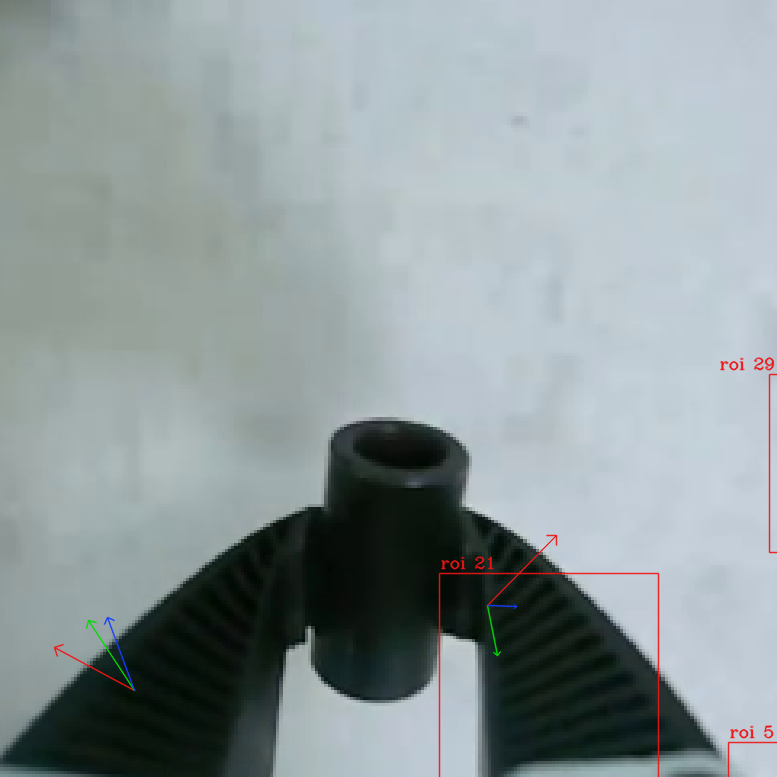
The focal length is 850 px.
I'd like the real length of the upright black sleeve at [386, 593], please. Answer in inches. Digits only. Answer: 1.6
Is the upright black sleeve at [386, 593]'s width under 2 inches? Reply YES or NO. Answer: YES.
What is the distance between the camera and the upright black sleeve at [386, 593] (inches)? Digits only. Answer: 4.6
